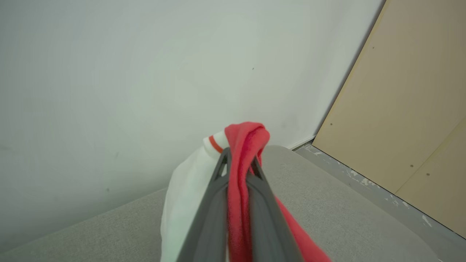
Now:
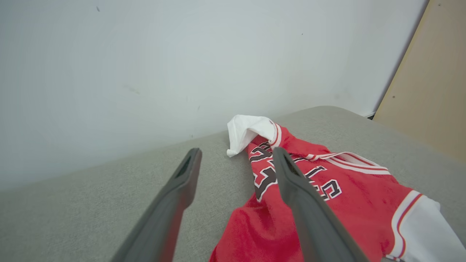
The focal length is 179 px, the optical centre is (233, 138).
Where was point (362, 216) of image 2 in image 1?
out of view
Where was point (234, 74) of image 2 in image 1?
[170, 111]
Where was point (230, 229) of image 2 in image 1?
out of view
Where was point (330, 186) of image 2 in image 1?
out of view
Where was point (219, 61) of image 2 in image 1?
[148, 96]
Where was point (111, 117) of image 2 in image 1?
out of view
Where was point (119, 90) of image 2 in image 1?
out of view
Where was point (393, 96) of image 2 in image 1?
[330, 123]
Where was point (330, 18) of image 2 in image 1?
[281, 51]
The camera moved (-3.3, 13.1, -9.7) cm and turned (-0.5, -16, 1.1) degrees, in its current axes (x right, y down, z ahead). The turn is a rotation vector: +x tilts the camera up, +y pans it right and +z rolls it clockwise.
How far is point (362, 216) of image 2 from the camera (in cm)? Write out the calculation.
Same point in image 1: out of view, so can't triangulate
Depth by eye ≈ 22.1 cm
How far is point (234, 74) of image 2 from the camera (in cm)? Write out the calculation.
Same point in image 1: (170, 111)
Lens distortion: small
With the camera's turn undone = (170, 111) rotated by (0.5, 16, -1.1) degrees = (222, 112)
Parallax in y = 112 − 74 = 38 px
Pixels from centre = 112 − 138 = -26 px
Depth = (focal length × move down − pixels from centre × move ahead) / parallax = (179 × 13.1 − (-26) × (-9.7)) / 38 = (2344.9 − 252.2) / 38 = 2092.7 / 38 = 55.1 cm
